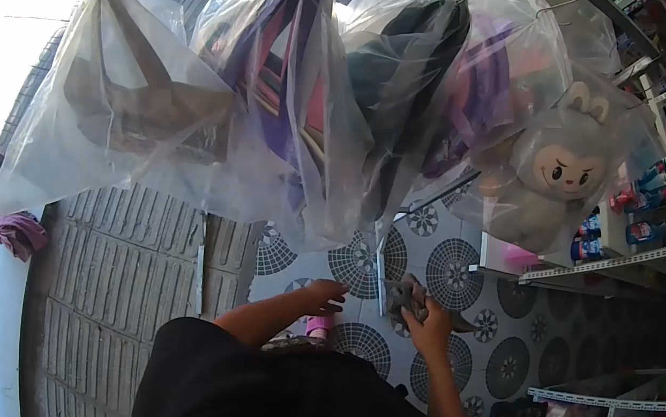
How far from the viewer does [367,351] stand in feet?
4.408

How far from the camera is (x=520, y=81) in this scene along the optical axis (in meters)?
0.359

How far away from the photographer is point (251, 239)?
133.6 cm

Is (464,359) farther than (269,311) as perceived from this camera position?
Yes

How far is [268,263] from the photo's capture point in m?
1.333

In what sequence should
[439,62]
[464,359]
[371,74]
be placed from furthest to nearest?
[464,359] → [371,74] → [439,62]

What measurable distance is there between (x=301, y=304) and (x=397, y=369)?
1.071 m

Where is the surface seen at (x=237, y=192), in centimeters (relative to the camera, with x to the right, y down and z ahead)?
(-20.8, -3.3, 69.5)

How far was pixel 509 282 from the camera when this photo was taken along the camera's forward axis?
1.637 metres

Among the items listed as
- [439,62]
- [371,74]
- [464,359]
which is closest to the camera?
[439,62]

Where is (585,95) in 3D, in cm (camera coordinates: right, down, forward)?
(38.5, -17.1, 37.0)

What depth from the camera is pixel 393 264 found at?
149.0cm

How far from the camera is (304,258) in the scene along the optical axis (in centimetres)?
137.7

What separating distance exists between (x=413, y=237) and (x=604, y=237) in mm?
889

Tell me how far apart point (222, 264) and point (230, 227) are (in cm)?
15.8

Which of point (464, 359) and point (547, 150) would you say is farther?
point (464, 359)

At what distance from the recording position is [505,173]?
0.514 metres

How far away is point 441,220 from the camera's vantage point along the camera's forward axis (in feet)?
5.228

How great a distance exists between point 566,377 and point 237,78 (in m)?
2.466

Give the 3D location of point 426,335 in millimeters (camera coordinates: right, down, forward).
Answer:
(162, 225, 531)

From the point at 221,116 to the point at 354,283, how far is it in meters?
1.112

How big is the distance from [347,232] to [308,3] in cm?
35.9
